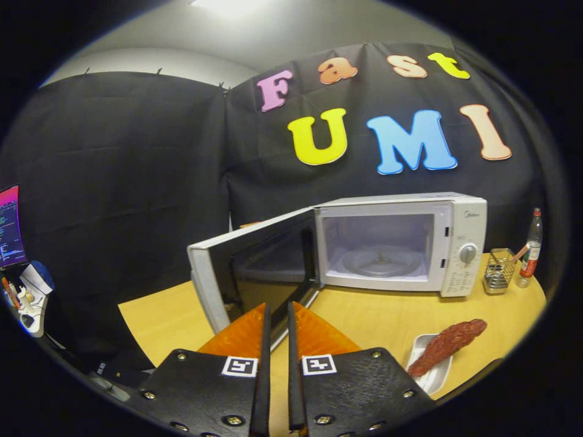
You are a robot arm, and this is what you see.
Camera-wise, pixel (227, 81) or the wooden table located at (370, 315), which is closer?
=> wooden table located at (370, 315)
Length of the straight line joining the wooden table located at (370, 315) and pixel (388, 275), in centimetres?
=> 12.5
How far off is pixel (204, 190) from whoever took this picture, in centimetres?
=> 100.2
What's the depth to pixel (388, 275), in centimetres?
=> 41.1
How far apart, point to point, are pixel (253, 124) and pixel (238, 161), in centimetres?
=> 27.3
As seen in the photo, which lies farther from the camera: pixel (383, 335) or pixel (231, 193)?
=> pixel (231, 193)
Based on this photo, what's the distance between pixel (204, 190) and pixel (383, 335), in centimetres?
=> 105.8
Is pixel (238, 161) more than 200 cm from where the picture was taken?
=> No
